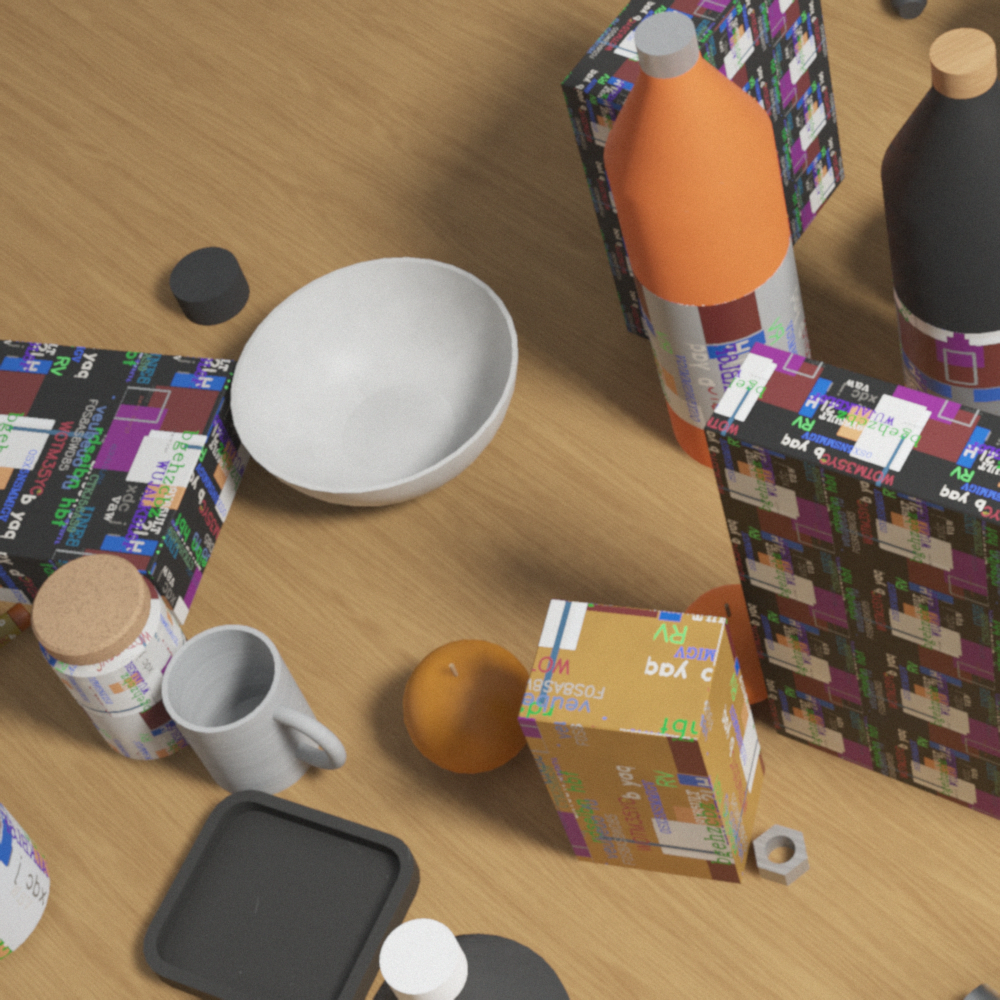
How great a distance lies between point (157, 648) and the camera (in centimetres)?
122.7

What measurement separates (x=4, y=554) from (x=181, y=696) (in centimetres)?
16.2

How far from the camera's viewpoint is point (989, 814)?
1.161 m

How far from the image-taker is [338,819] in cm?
122.9

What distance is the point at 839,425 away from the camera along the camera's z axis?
978 millimetres

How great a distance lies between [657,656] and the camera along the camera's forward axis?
107.7 centimetres

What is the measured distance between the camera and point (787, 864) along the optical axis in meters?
1.158

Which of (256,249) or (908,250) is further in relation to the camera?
(256,249)

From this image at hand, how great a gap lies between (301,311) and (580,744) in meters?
0.426

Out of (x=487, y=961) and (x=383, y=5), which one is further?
(x=383, y=5)

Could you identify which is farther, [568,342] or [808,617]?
[568,342]

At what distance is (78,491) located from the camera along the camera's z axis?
4.414ft

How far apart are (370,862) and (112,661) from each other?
0.177 metres

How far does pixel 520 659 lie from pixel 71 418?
32.5cm

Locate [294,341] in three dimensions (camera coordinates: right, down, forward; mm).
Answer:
(-128, -99, 1401)

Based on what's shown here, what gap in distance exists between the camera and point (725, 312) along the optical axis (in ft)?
3.944

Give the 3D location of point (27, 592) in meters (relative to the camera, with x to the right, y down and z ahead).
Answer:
(-0.287, 0.056, 1.366)
